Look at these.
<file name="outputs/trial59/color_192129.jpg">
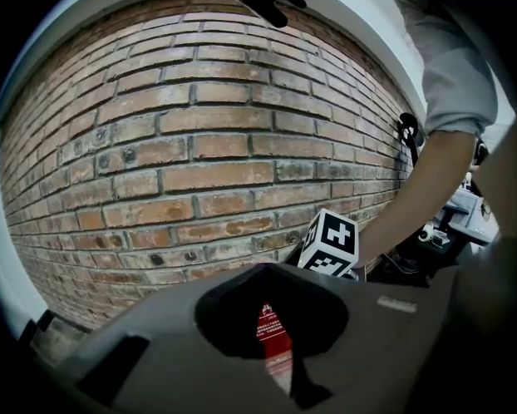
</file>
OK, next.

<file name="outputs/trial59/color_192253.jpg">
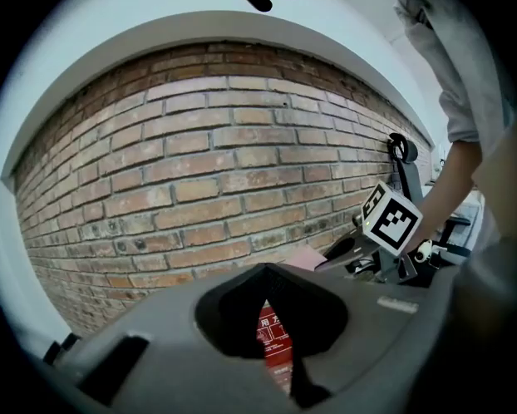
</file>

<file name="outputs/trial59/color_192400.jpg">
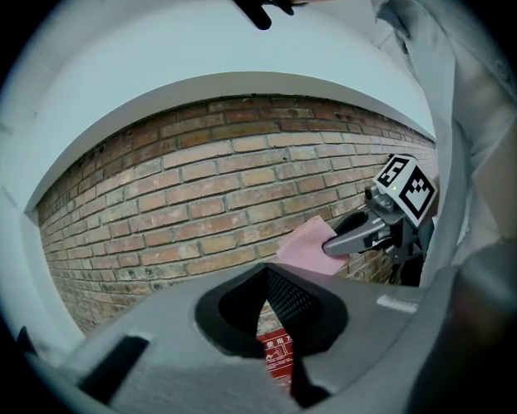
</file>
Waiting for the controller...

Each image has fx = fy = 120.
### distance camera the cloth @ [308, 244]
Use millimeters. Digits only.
191

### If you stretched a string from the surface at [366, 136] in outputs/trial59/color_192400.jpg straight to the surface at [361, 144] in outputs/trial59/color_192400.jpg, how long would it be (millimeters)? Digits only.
87

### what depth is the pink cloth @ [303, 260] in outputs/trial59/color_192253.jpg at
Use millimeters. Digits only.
222

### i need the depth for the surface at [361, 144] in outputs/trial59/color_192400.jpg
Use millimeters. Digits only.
478

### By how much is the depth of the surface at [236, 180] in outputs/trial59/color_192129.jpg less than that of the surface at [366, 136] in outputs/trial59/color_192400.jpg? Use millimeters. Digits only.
228

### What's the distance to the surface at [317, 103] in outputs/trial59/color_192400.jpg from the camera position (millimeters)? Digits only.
434

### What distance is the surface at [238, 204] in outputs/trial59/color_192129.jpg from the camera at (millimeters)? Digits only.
273

